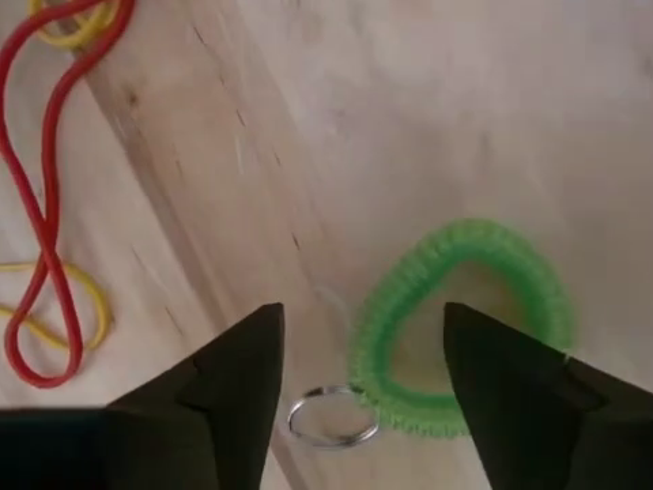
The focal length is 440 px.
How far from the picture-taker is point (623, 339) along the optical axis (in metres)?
0.10

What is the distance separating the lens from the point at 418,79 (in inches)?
4.12

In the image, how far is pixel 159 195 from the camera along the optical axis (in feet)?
0.40

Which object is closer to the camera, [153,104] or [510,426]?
[510,426]

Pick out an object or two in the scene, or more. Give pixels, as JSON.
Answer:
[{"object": "small metal ring", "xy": [331, 421]}]

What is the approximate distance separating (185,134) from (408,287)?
71 millimetres

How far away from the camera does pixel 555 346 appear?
0.336 ft

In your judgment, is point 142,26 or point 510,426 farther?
point 142,26

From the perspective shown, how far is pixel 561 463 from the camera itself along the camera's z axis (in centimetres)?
6.2

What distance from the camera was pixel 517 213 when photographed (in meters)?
0.10

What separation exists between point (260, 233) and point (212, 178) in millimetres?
19

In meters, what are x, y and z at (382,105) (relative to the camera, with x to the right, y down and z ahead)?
(0.014, -0.034, 0.107)

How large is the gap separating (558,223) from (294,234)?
0.209 feet

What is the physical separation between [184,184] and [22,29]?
0.06 m

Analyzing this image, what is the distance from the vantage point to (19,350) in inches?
5.35

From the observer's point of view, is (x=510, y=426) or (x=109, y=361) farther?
(x=109, y=361)

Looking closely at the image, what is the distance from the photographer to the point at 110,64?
11.9cm

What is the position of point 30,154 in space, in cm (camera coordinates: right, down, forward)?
(-8.6, -2.6, 12.7)
